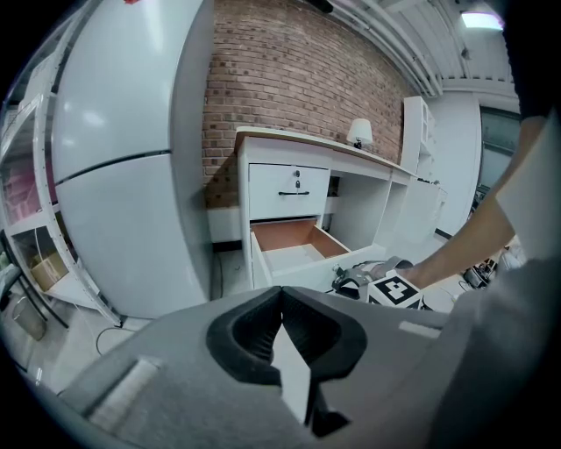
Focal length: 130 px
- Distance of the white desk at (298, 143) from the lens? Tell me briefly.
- Depth: 397 millimeters.
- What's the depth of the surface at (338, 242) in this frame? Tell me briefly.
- 450 millimeters.
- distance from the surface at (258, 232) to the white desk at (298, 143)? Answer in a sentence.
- The distance is about 352 millimeters.
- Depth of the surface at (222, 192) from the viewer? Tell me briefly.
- Roughly 864 millimeters.
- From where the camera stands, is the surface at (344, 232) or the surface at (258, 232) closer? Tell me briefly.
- Going with the surface at (258, 232).
